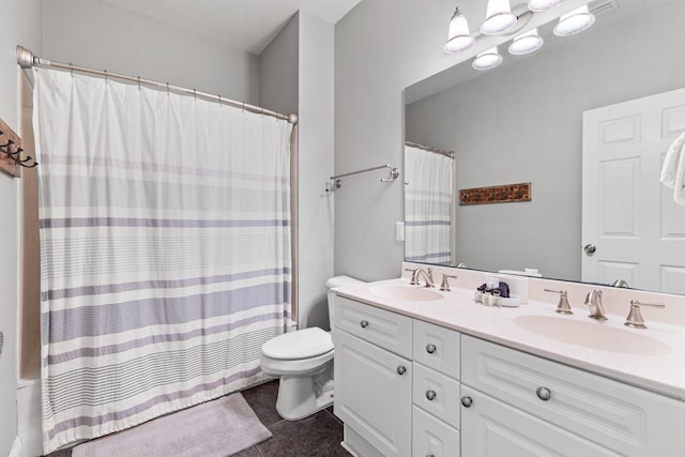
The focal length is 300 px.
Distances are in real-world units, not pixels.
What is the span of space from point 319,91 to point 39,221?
192cm

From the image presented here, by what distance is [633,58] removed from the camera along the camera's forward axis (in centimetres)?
106

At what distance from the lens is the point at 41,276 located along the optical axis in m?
1.46

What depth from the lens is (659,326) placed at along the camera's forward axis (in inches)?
37.8

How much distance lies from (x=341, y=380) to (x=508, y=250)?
3.39 ft

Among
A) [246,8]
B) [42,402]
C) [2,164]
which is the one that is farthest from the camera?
[246,8]

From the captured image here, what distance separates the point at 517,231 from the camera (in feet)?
4.54

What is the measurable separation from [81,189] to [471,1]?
2.24 m

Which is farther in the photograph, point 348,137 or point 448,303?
point 348,137

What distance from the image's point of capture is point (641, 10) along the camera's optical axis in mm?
1051

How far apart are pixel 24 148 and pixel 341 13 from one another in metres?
2.20

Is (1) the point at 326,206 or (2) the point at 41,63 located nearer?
(2) the point at 41,63

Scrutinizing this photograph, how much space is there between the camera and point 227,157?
201 cm

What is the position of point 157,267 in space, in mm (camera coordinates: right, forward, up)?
(-1099, 1773, -229)

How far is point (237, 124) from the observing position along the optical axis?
205 centimetres

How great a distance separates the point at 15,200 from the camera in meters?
1.42

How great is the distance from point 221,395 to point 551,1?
9.00 ft

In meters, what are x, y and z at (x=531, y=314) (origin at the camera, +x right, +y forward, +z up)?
(0.71, 1.12, -0.32)

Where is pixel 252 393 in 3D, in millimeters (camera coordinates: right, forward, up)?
(-618, 2037, -1127)

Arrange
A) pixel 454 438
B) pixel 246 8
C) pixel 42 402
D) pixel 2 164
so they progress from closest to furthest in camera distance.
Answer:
pixel 454 438 → pixel 2 164 → pixel 42 402 → pixel 246 8

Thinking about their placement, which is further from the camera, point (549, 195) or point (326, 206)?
point (326, 206)

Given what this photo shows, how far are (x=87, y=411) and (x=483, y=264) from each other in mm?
2210

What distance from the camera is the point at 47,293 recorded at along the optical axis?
4.84 ft
